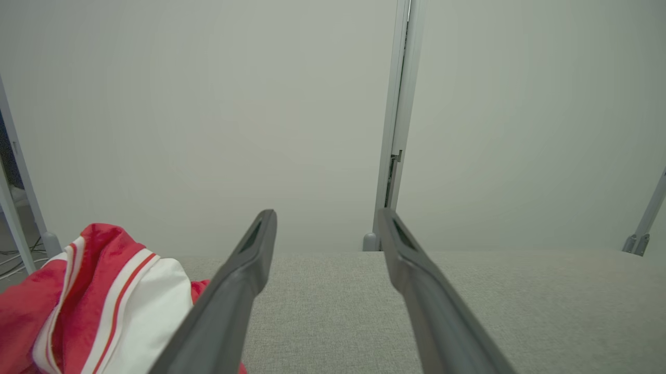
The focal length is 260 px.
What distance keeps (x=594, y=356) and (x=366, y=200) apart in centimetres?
57.3

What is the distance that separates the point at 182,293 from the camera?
0.226m

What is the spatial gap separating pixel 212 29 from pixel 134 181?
0.447 meters

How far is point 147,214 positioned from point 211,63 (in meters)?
0.458

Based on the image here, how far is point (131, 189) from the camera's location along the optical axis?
69.0 cm

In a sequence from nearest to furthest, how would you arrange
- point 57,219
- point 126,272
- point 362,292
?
point 126,272 < point 362,292 < point 57,219

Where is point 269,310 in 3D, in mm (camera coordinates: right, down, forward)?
(-78, 136, 309)

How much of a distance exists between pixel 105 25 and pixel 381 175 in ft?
2.528

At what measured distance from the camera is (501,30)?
0.642 meters

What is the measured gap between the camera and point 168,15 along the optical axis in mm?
563

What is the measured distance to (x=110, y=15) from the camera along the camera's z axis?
546 mm

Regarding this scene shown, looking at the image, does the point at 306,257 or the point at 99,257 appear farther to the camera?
the point at 306,257

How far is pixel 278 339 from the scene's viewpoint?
0.885 ft

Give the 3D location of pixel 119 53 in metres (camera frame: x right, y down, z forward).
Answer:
(-0.508, -0.347, 0.576)

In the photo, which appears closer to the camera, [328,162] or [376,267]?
[376,267]

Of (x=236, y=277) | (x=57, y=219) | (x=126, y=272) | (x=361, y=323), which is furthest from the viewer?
(x=57, y=219)

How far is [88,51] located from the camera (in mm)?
566

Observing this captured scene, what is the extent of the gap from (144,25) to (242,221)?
0.533 m

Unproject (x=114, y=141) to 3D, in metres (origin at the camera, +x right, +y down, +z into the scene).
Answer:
(-0.570, -0.152, 0.642)

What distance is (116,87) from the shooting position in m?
0.600

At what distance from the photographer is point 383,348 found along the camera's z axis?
0.864 feet

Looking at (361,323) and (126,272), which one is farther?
(361,323)

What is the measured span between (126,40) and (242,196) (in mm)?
458
